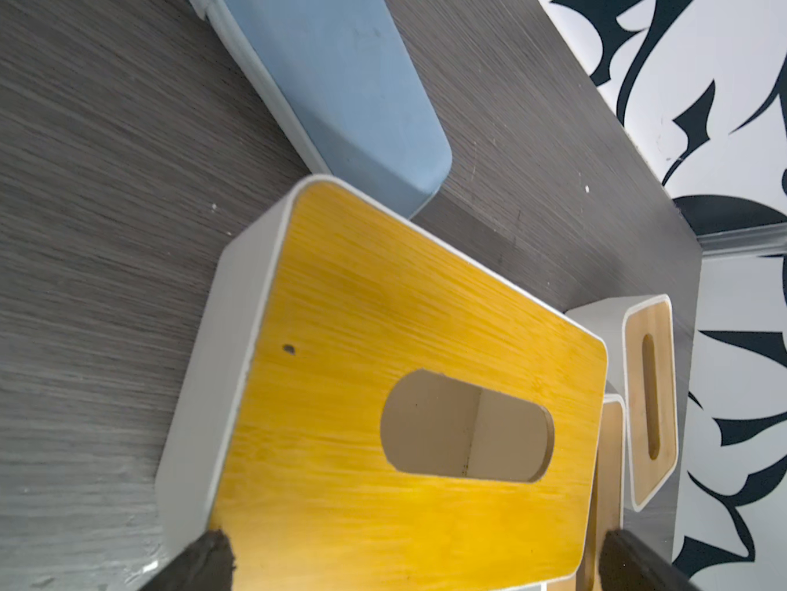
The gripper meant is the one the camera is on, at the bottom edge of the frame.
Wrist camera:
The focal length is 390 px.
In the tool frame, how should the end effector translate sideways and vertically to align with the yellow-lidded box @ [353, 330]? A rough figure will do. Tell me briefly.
It's 18 millimeters left and 32 millimeters up.
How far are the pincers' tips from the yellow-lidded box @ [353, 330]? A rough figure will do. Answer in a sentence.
The separation between the fingertips and the yellow-lidded box @ [353, 330] measures 63 millimeters.
